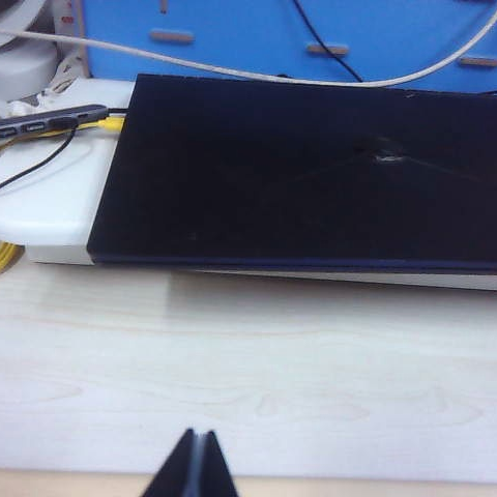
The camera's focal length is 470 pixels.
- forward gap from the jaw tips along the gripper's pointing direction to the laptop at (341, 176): 22 cm.
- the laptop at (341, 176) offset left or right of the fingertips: Right 7 cm.
